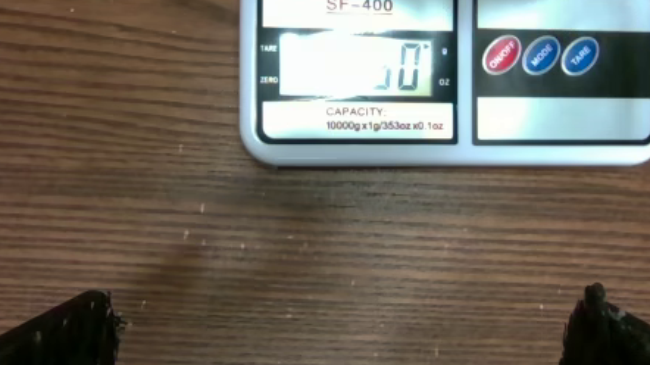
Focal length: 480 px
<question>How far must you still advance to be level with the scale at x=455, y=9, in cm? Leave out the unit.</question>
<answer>9.8</answer>
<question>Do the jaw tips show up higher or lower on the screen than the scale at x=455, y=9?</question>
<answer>lower</answer>
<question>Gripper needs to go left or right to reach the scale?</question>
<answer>right</answer>
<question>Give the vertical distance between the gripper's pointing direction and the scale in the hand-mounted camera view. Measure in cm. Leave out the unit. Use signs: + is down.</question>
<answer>-4.4</answer>
